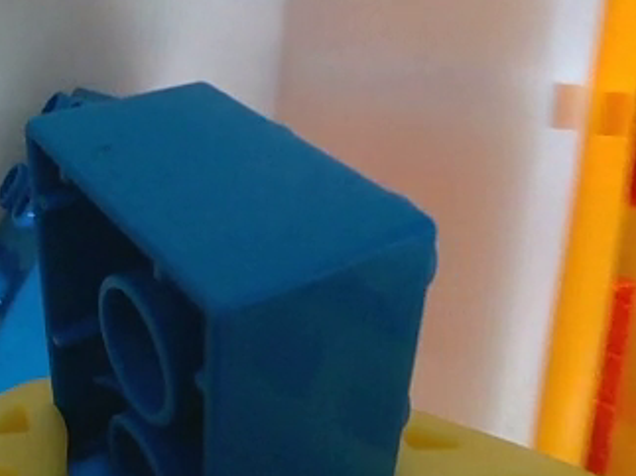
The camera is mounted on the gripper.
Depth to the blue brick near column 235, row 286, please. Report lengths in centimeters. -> Along the camera's viewing axis, the blue brick near column 235, row 286 is 5.4 cm out.
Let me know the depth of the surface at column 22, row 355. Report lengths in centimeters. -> The camera is separated from the surface at column 22, row 355 by 12.7 cm.
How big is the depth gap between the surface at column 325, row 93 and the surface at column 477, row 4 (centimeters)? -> The distance from the camera to the surface at column 325, row 93 exceeds that to the surface at column 477, row 4 by 3.7 cm.
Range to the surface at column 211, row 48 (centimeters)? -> The depth of the surface at column 211, row 48 is 16.8 cm.
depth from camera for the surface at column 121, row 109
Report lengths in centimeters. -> The estimated depth of the surface at column 121, row 109 from the camera is 7.4 cm.
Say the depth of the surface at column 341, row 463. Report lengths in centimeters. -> Judging by eye, the surface at column 341, row 463 is 6.7 cm from the camera.
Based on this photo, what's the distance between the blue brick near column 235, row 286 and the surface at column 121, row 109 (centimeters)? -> A string stretched from the blue brick near column 235, row 286 to the surface at column 121, row 109 would measure 2.9 cm.
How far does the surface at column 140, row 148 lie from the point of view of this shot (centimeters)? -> The surface at column 140, row 148 appears at a camera distance of 6.8 cm.
